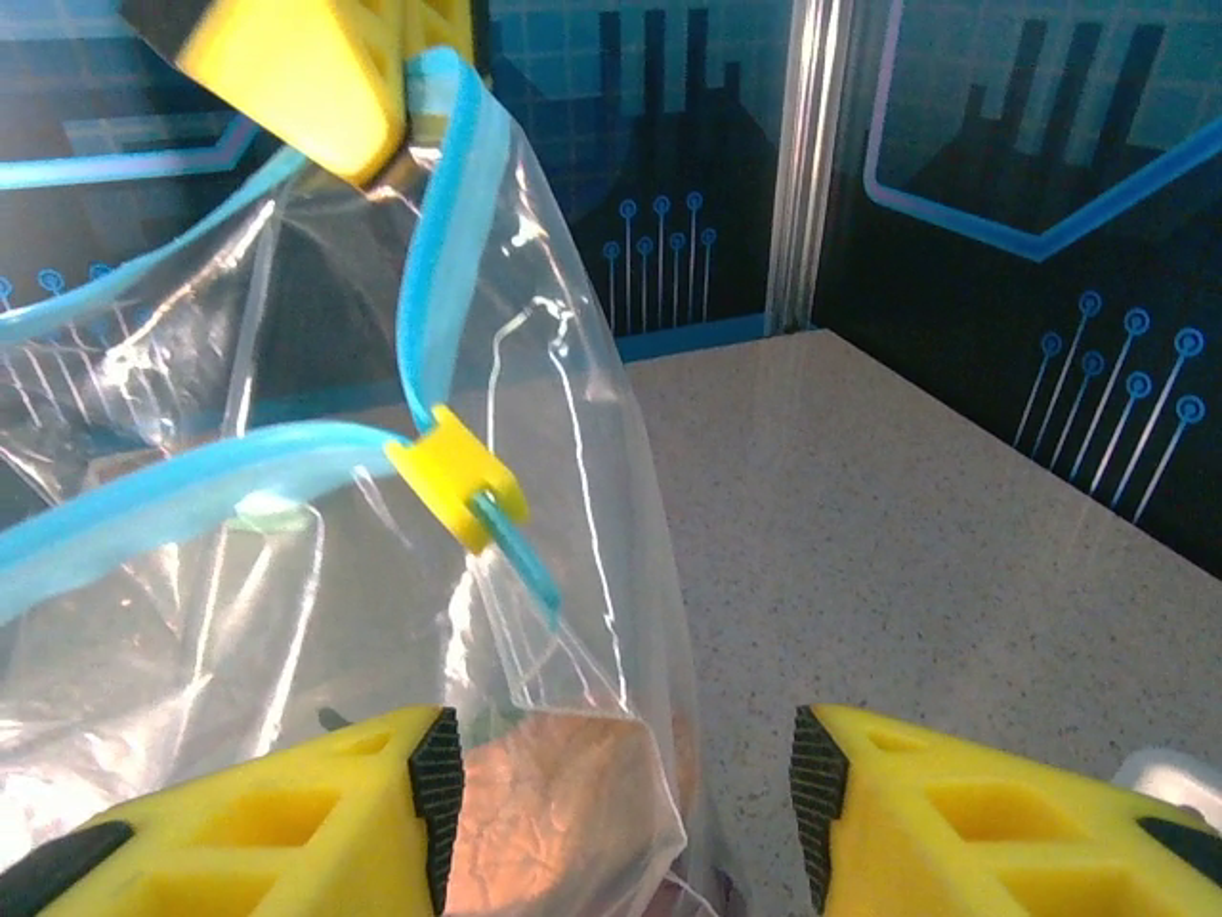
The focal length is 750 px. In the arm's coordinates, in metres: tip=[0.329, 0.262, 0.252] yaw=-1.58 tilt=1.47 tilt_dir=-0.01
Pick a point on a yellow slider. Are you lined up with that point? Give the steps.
Yellow slider: at (459, 493)
Where the gripper would land, going straight down: below the image
Error right in the image ≈ -0.018 m
Error up in the image ≈ 0.005 m
Image right, in the arm's axes = (cos(yaw), sin(yaw)) = (cos(-1.58), sin(-1.58)) = (-0.009, -1.000)
Image up, in the arm's axes = (-sin(yaw), cos(yaw)) = (1.000, -0.009)
Move = error right * image right + error up * image up = -0.018 * (-0.009, -1.000) + 0.005 * (1.000, -0.009) = (0.005, 0.018) m
Target = tip + move = (0.329, 0.262) + (0.005, 0.018) = (0.334, 0.280) m
Length of the move = sqrt(0.005^2 + 0.018^2) = 0.019 m
Lined up (within 0.02 m)? 0.019 < 0.02, so yes
